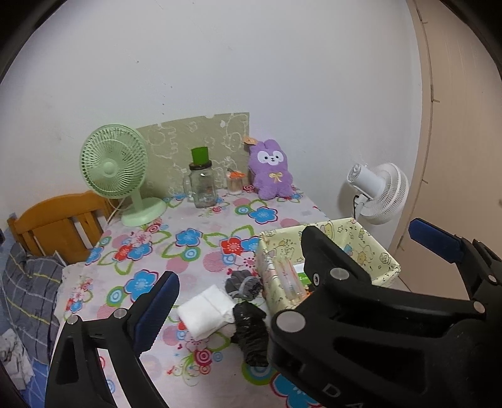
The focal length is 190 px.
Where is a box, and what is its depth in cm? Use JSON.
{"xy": [345, 233], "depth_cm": 35.6}
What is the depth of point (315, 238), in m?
0.093
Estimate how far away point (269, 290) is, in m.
0.259
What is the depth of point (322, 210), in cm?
91.7
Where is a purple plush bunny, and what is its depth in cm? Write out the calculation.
Pixel: (267, 160)
Edge pixels: (254, 174), (287, 166)
Apparent size = sqrt((287 - 254)**2 + (174 - 166)**2) = 34 px
Actual size ~ 11.7 cm
Distance = focal length * actual size / apparent size = 190 * 11.7 / 34 = 65.4 cm
